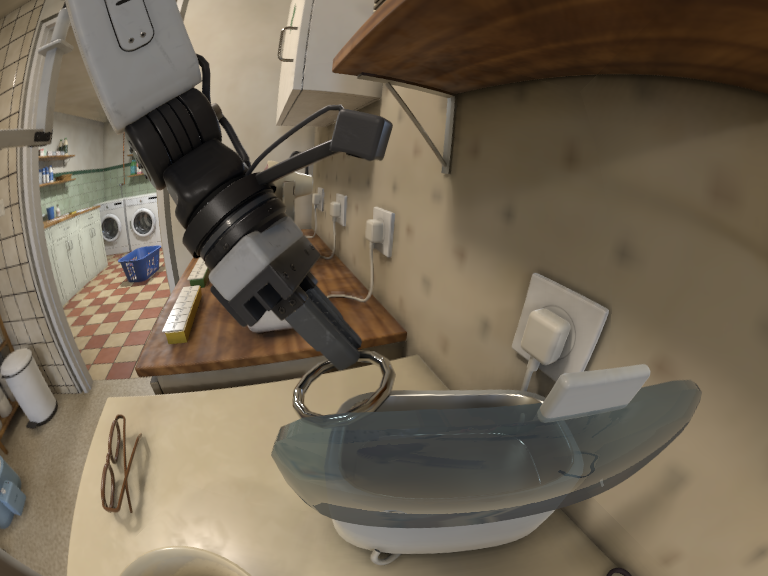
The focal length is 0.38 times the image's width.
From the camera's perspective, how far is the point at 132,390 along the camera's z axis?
1121mm

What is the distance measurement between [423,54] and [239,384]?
1.659ft

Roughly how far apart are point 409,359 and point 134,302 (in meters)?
2.801

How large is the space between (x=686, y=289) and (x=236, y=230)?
0.936 feet

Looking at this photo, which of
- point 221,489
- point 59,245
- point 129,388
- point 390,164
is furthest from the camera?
point 59,245

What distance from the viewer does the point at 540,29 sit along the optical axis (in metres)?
0.113

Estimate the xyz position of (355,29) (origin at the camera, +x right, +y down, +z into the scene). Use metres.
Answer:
(-0.056, -0.512, 0.413)

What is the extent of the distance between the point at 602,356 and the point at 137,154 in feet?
1.192

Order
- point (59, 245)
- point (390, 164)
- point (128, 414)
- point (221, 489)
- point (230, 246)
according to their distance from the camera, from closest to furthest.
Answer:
point (230, 246) → point (221, 489) → point (128, 414) → point (390, 164) → point (59, 245)

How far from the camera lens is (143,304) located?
1.981 m

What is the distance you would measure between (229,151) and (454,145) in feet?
0.928

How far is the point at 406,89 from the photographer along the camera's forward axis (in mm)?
413

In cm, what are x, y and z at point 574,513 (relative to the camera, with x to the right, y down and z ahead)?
(19.9, 23.5, 19.1)

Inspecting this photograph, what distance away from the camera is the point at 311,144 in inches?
43.38

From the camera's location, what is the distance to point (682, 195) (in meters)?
0.113

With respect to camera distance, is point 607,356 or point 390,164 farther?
point 390,164

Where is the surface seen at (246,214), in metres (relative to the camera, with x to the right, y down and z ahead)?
(-0.075, -0.040, 0.143)

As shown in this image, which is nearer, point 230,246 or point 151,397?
point 230,246

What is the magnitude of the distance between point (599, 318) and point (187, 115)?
32.0 cm

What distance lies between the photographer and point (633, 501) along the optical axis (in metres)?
0.135

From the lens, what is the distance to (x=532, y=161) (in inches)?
9.18

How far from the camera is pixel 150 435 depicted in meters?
0.245

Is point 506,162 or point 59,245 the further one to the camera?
point 59,245
